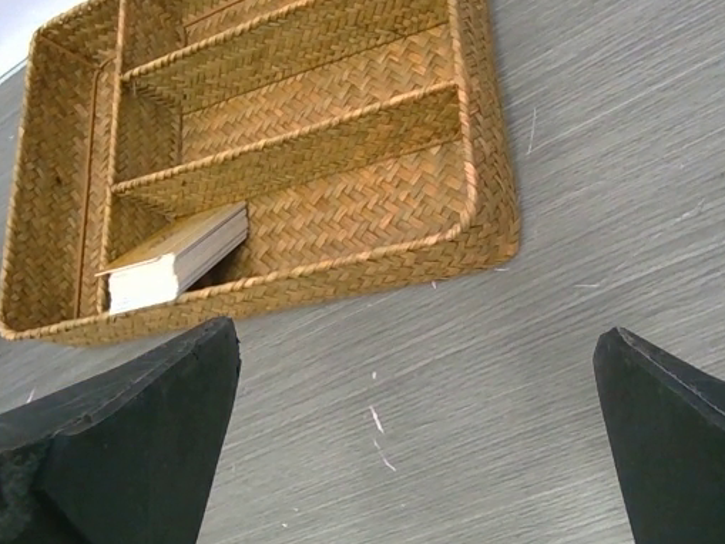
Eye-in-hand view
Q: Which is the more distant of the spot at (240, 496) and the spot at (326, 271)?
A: spot at (240, 496)
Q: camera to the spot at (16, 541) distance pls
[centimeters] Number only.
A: 7.4
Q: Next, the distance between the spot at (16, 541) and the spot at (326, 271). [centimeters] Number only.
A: 25.1
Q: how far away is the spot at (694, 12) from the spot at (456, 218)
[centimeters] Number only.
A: 17.0
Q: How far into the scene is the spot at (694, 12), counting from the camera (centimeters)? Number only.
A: 31.0
